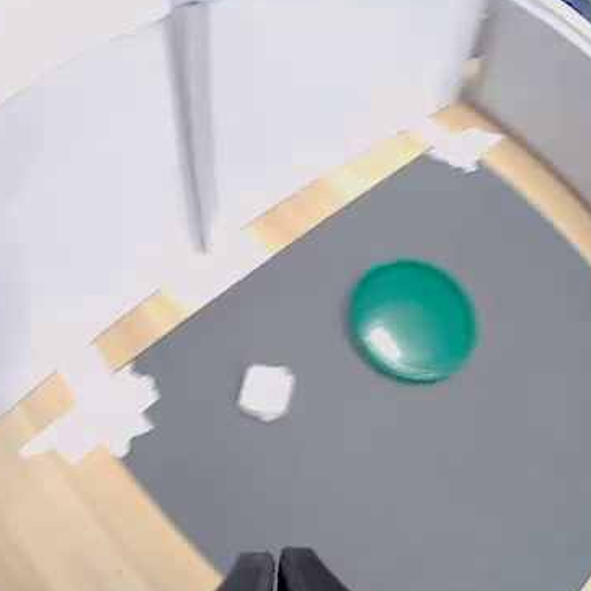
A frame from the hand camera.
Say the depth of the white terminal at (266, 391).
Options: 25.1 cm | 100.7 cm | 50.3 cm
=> 25.1 cm
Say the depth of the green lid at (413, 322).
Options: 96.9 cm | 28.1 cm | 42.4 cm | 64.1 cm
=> 28.1 cm
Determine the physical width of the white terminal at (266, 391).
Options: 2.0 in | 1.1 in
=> 1.1 in
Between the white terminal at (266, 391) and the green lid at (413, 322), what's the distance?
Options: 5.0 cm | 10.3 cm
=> 10.3 cm
